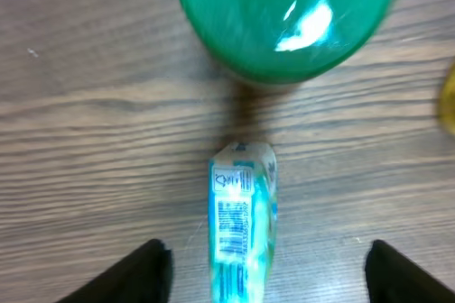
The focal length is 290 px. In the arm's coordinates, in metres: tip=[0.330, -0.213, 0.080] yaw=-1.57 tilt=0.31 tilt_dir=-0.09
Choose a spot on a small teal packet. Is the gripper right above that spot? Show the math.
Small teal packet: pixel (243, 206)
Where the gripper would land: (254, 218)
Error right in the image ≈ -0.005 m
Error up in the image ≈ 0.006 m
Image right, in the arm's axes = (cos(yaw), sin(yaw)) = (cos(-1.57), sin(-1.57)) = (0.001, -1.000)
Image up, in the arm's axes = (-sin(yaw), cos(yaw)) = (1.000, 0.001)
Move = error right × image right + error up × image up = -0.005 × (0.001, -1.000) + 0.006 × (1.000, 0.001) = (0.006, 0.005) m
New position = tip + move = (0.330, -0.213) + (0.006, 0.005) = (0.336, -0.208) m
Distance to move = √(0.006² + 0.005²) = 0.008 m
Lined up (within 0.02 m)? 0.008 < 0.02, so yes
